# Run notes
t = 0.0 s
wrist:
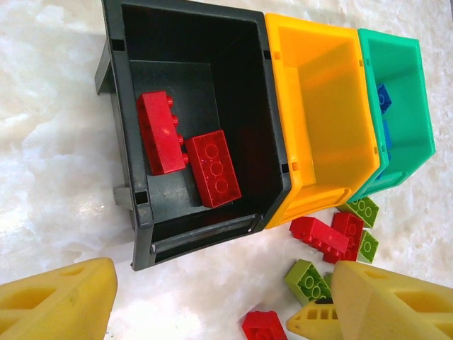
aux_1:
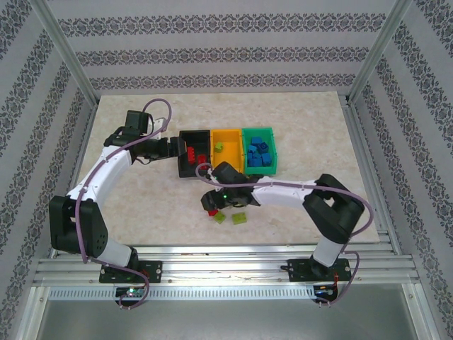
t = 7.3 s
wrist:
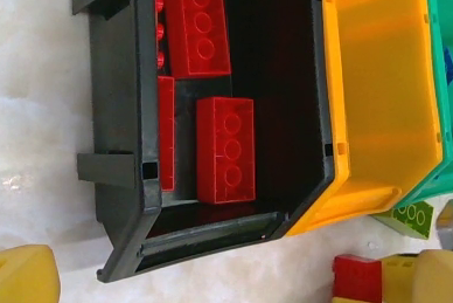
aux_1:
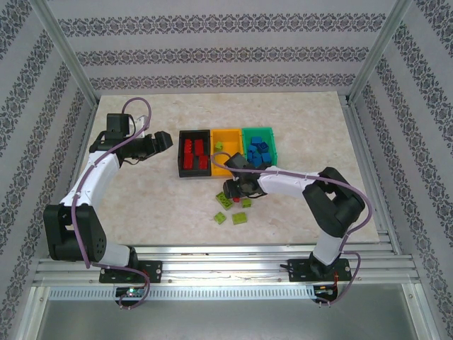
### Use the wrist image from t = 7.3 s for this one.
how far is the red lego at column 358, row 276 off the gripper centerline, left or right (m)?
0.096 metres to the right

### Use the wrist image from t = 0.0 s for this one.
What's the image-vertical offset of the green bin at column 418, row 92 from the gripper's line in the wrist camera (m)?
0.012 metres up

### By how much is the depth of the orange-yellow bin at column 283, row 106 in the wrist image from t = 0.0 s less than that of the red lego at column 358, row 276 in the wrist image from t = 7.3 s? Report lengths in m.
0.136 metres

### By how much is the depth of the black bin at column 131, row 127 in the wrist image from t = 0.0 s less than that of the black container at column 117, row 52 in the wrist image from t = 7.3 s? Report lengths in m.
0.063 metres

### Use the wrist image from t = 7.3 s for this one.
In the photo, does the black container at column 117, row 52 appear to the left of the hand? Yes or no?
yes

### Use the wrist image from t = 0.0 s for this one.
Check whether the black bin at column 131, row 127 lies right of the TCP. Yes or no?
no

